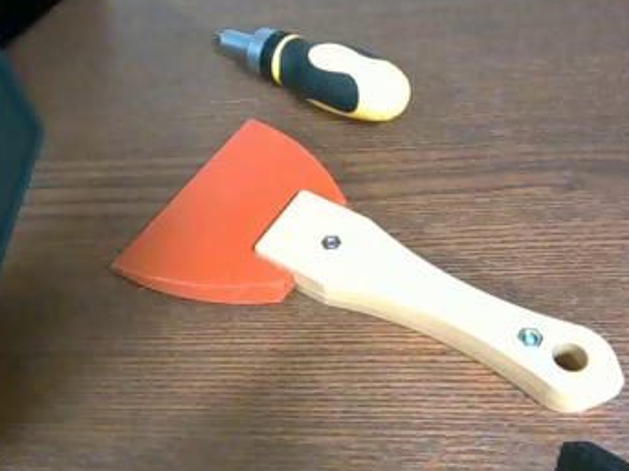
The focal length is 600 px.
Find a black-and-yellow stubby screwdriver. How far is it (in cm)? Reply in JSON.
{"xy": [353, 83], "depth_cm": 26.0}
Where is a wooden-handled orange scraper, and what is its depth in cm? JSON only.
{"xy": [259, 233], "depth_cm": 23.7}
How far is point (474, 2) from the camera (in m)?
0.326
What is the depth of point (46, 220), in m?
0.274
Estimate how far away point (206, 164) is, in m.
0.281
